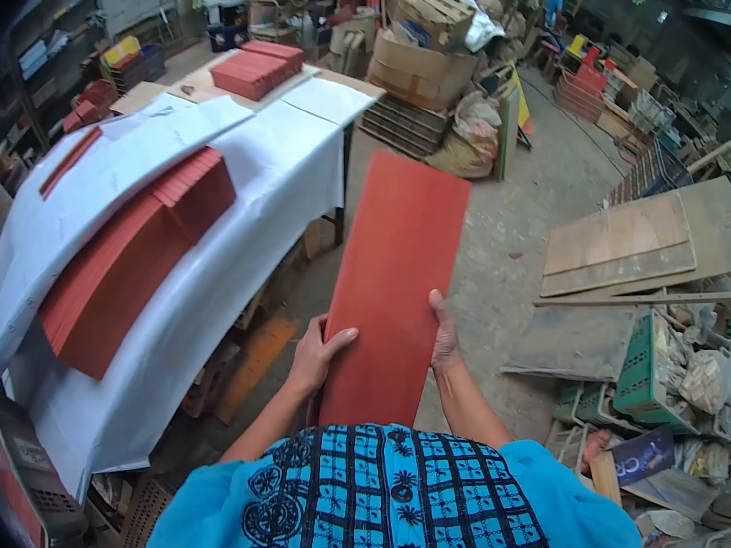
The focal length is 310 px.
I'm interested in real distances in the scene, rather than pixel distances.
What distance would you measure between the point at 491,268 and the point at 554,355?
581 mm

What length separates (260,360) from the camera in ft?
3.99

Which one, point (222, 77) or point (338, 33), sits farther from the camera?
point (338, 33)

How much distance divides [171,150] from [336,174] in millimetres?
528

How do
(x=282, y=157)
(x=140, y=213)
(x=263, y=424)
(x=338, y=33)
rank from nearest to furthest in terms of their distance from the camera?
(x=263, y=424) < (x=140, y=213) < (x=282, y=157) < (x=338, y=33)

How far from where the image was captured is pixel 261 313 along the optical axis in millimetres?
1192

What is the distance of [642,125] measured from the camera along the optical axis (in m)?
1.97

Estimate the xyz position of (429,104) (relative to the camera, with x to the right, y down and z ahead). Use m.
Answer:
(0.320, -0.926, 1.457)

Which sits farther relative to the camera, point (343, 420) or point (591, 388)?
point (591, 388)

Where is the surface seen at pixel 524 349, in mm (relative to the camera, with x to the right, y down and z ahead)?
(743, 360, 1272)

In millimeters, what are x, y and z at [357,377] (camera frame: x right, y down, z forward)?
(-14, 142, 408)

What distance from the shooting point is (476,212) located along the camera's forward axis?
5.564ft

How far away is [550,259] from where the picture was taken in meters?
1.54

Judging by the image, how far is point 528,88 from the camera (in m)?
2.36

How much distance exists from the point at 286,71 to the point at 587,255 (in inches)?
65.83

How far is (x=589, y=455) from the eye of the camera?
781 mm

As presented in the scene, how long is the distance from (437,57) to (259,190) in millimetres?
1162

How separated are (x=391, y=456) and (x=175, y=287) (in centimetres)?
60.5

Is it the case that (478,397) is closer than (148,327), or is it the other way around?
(478,397)

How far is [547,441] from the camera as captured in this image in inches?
43.53

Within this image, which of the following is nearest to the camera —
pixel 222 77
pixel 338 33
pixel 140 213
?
pixel 140 213

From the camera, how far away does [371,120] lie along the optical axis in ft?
5.78

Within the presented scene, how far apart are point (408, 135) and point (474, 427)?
1714 millimetres
